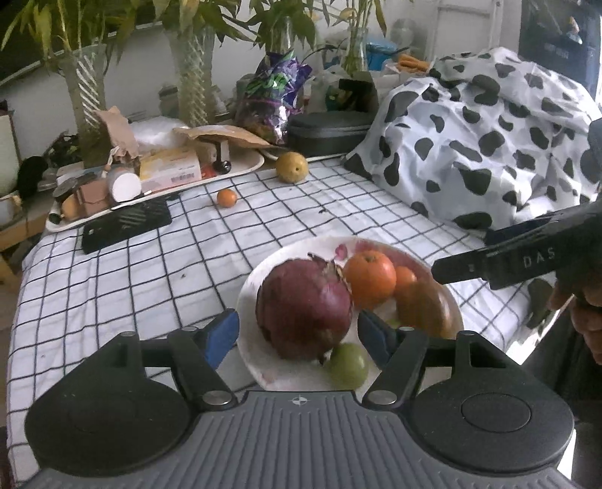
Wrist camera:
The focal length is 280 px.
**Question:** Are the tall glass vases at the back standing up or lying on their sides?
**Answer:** The tall glass vases are standing upright.

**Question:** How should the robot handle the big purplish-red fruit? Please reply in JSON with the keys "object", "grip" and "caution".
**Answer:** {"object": "large purplish-red fruit", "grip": "open wide and hold it gently around its sides", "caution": "avoid squeezing hard, as the fruit could bruise, and avoid knocking the fruit beside it"}

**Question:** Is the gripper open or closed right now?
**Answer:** The gripper is open, with its two fingers apart.

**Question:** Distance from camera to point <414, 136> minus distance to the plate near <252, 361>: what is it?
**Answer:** By about 0.256 metres.

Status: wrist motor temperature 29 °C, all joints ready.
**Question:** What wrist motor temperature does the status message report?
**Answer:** The status message reports a wrist motor temperature of 29 °C.

